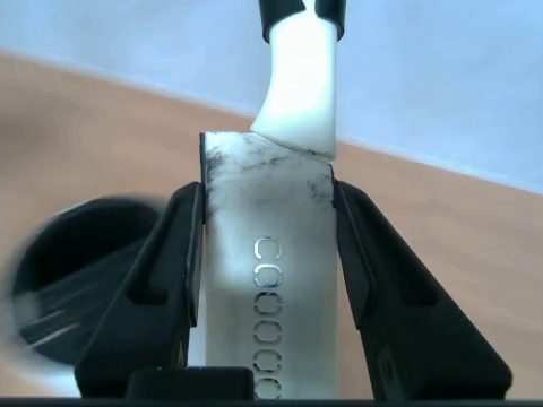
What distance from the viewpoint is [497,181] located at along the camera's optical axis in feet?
1.975

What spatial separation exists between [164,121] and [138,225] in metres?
0.488

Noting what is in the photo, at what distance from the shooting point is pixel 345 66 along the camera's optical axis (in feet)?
1.917

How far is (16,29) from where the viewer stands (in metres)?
0.839

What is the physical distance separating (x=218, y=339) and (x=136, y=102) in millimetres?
761

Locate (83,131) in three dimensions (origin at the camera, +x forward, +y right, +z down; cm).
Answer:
(70.7, -37.4, -14.3)

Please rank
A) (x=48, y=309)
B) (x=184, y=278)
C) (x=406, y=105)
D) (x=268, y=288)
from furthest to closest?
(x=406, y=105), (x=48, y=309), (x=268, y=288), (x=184, y=278)

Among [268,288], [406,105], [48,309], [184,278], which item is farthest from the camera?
[406,105]

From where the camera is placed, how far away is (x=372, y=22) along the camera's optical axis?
1.712ft

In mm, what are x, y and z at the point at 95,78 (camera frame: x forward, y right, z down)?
(837, -413, -294)

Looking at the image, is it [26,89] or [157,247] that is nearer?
[157,247]

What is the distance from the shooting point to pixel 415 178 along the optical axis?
2.032ft

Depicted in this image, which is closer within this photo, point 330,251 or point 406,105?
point 330,251

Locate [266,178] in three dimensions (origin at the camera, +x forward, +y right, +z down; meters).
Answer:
(0.117, -0.002, -0.008)

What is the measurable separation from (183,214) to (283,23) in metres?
0.076

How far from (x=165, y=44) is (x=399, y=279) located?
733 mm

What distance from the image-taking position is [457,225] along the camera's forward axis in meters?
0.560

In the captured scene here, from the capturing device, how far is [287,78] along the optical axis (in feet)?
0.408

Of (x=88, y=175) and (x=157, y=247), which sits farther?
(x=88, y=175)

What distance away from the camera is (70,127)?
719 mm

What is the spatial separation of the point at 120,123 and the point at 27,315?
1.828 feet

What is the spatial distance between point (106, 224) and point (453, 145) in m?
0.541

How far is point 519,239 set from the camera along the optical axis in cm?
54.0
